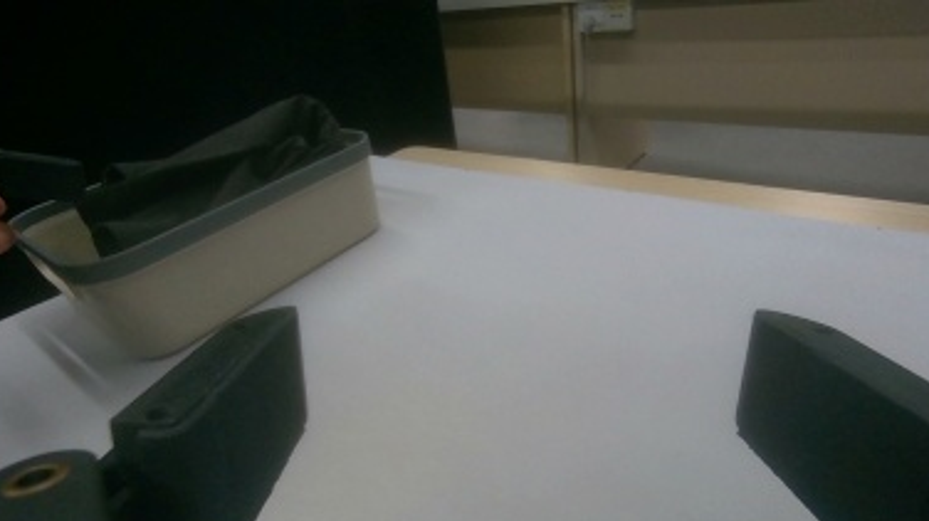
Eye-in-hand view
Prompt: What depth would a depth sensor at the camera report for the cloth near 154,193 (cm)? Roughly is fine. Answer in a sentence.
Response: In this image, the depth of the cloth near 154,193 is roughly 40 centimetres.

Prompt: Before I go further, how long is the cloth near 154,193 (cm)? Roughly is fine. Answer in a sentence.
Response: Lengthwise, the cloth near 154,193 comes in at around 20 centimetres.

